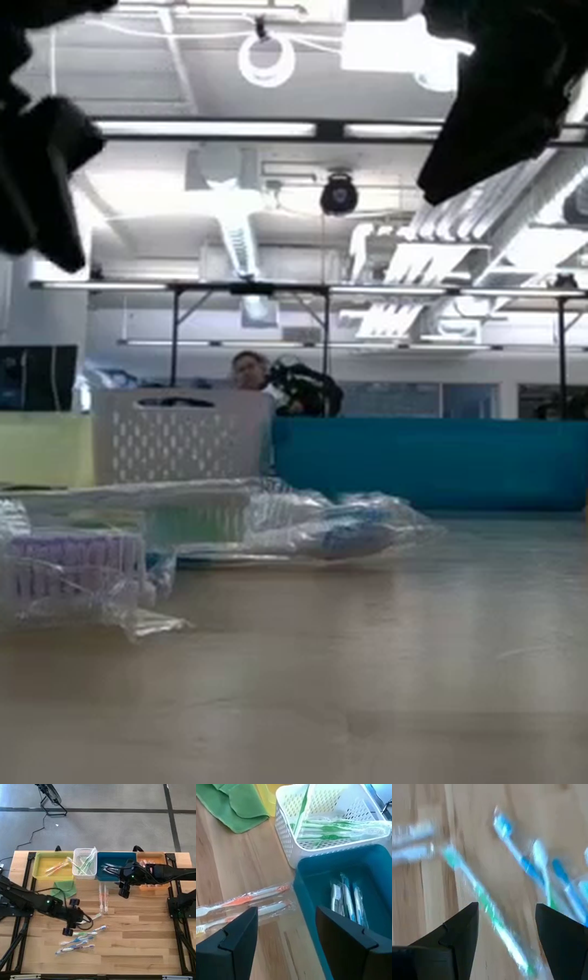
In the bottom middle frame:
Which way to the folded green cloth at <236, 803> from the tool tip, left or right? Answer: left
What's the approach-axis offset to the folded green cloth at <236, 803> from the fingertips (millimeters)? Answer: 335
